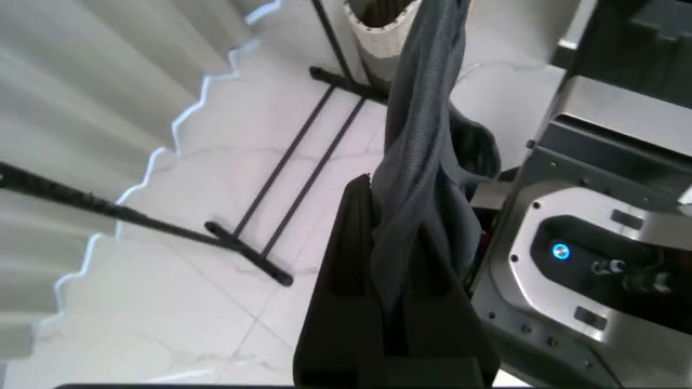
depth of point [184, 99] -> 1.45 m
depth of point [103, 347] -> 1.26 m
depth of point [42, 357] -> 1.32 m
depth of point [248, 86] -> 1.47 m
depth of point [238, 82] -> 1.49 m
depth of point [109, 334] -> 1.27 m
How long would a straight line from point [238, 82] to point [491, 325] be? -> 1.43 m
